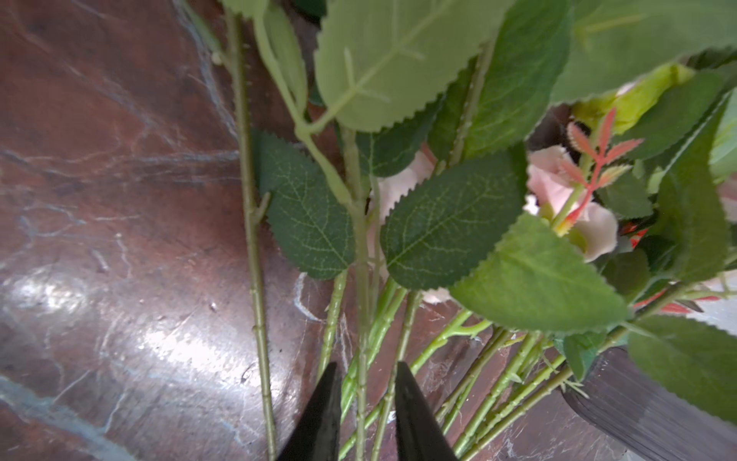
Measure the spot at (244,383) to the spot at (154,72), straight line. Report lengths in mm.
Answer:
Approximately 122 mm.
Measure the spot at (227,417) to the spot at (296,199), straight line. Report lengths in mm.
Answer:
Approximately 109 mm.
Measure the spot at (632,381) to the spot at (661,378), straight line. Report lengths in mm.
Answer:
Approximately 190 mm.
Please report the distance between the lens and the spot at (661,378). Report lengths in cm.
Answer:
Approximately 11.1 cm.
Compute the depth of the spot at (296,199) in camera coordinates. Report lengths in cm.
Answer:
Approximately 9.0 cm.
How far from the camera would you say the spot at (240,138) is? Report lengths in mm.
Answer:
Approximately 92 mm.
